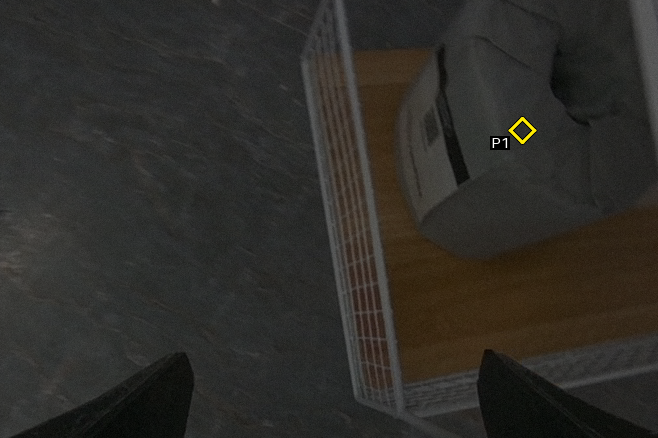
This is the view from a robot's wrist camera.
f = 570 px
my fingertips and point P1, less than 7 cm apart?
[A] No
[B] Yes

A

